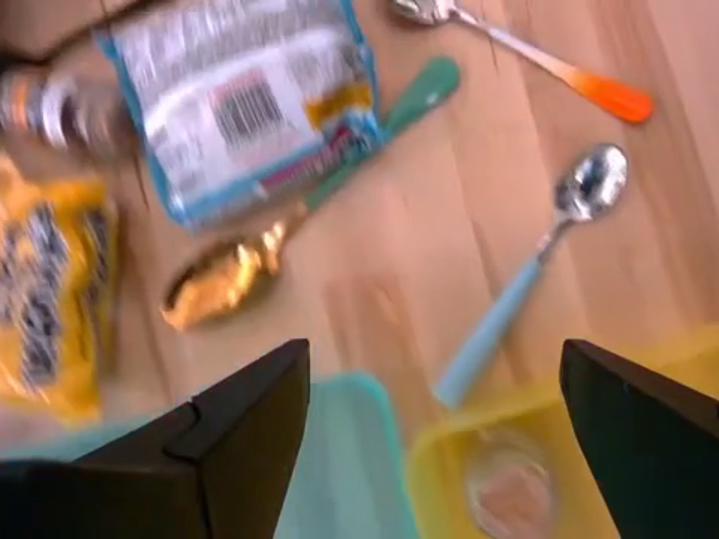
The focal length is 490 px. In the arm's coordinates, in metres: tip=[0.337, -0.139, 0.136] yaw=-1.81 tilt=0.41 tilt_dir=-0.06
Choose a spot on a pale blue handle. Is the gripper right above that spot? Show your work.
Pale blue handle: at (478, 349)
Going straight down, the gripper lands at: (437, 324)
Offset right in the picture ≈ 0.022 m
Offset up in the picture ≈ -0.013 m
Picture right, in the arm's axes = (cos(yaw), sin(yaw)) = (cos(-1.81), sin(-1.81)) = (-0.237, -0.972)
Picture up, in the arm's axes = (-sin(yaw), cos(yaw)) = (0.972, -0.237)
Move = offset right × picture right + offset up × picture up = 0.022 × (-0.237, -0.972) + (-0.013) × (0.972, -0.237) = (-0.018, -0.018) m
Goal = tip + move = (0.337, -0.139) + (-0.018, -0.018) = (0.319, -0.157) m
Distance to move = √((-0.018)² + (-0.018)²) = 0.025 m
Lined up (within 0.02 m)? 0.025 ≥ 0.02, so no
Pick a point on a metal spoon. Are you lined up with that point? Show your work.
Metal spoon: at (589, 187)
Going straight down, the gripper lands at: (437, 324)
Offset right in the picture ≈ 0.079 m
Offset up in the picture ≈ 0.071 m
Picture right, in the arm's axes = (cos(yaw), sin(yaw)) = (cos(-1.81), sin(-1.81)) = (-0.237, -0.972)
Picture up, in the arm's axes = (-sin(yaw), cos(yaw)) = (0.972, -0.237)
Move = offset right × picture right + offset up × picture up = 0.079 × (-0.237, -0.972) + 0.071 × (0.972, -0.237) = (0.050, -0.094) m
Goal = tip + move = (0.337, -0.139) + (0.050, -0.094) = (0.387, -0.233) m
Distance to move = √(0.050² + (-0.094)²) = 0.106 m
Lined up (within 0.02 m)? 0.106 ≥ 0.02, so no
